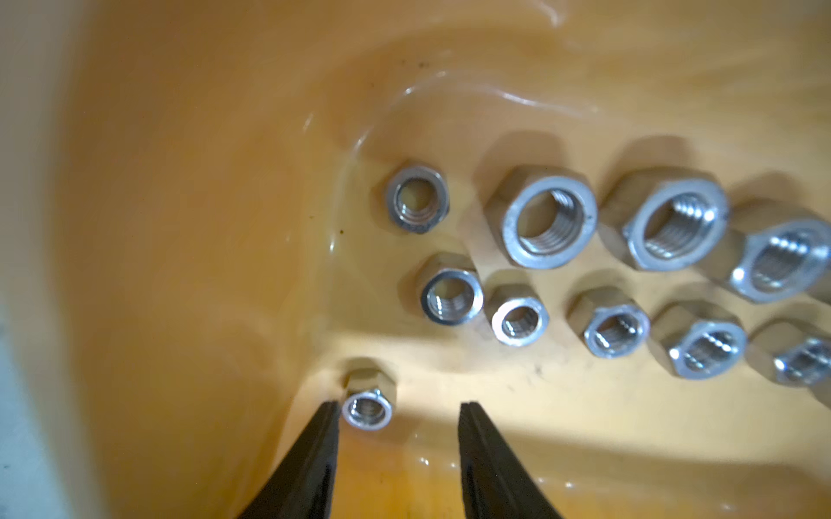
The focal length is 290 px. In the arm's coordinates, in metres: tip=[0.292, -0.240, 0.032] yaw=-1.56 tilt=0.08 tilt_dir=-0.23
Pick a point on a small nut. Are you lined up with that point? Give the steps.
Small nut: at (699, 337)
Spot straight below the gripper: (403, 381)
Offset right in the picture ≈ 0.094 m
Offset up in the picture ≈ 0.023 m
Picture right, in the arm's axes = (cos(yaw), sin(yaw)) = (cos(-1.56), sin(-1.56)) = (0.011, -1.000)
Picture up, in the arm's axes = (-sin(yaw), cos(yaw)) = (1.000, 0.011)
Move = offset right × picture right + offset up × picture up = 0.094 × (0.011, -1.000) + 0.023 × (1.000, 0.011) = (0.024, -0.094) m
New position = tip + move = (0.292, -0.240) + (0.024, -0.094) = (0.316, -0.334) m
Distance to move = √(0.024² + (-0.094)²) = 0.097 m
Lined up (within 0.02 m)? 0.097 ≥ 0.02, so no
